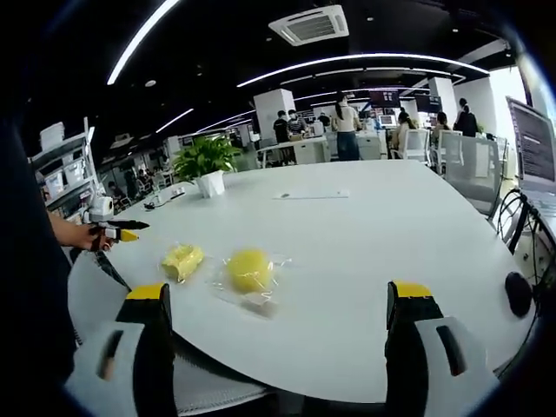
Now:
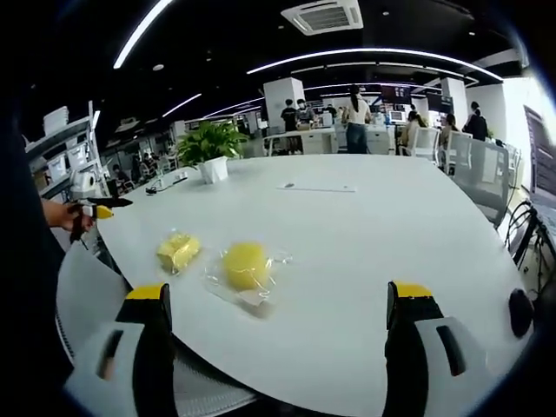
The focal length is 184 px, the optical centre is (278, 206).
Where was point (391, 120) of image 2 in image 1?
[381, 124]
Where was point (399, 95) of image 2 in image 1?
[387, 100]
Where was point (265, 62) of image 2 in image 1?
[254, 74]
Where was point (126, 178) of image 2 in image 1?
[122, 195]
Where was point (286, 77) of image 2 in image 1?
[276, 89]
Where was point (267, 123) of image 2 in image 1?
[259, 136]
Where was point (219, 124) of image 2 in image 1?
[213, 139]
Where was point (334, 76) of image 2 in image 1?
[322, 85]
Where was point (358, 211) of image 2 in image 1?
[351, 214]
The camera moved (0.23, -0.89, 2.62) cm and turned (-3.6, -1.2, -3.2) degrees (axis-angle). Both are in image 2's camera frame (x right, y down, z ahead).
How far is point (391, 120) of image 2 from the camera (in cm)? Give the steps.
In image 1: (381, 124)
Lens distortion: too large to triangulate
Depth by eye ≈ 247.6 cm
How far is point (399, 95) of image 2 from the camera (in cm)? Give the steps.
In image 1: (387, 100)
Lens distortion: too large to triangulate
Depth by eye ≈ 211.8 cm
